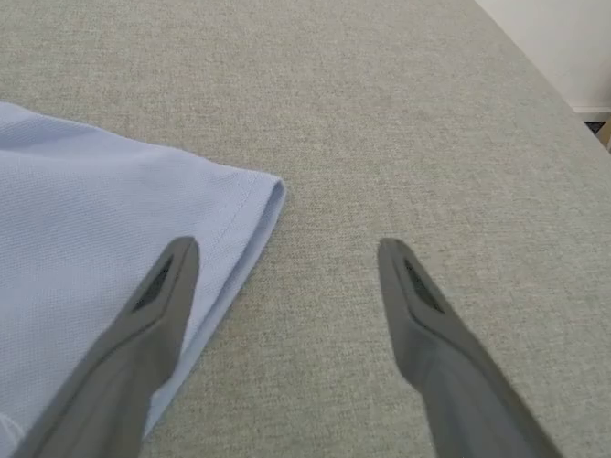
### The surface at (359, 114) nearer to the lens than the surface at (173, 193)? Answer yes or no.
No

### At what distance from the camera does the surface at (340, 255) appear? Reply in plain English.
Around 18.7 cm.

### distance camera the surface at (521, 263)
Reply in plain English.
Its depth is about 20.5 cm.

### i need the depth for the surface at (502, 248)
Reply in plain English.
About 20.8 cm.

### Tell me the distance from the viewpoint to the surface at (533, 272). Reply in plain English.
The camera is 20.4 cm from the surface at (533, 272).

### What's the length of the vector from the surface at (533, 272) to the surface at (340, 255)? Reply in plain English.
They're about 9.0 cm apart.

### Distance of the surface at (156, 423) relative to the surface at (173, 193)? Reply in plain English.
Around 8.9 cm, point to point.

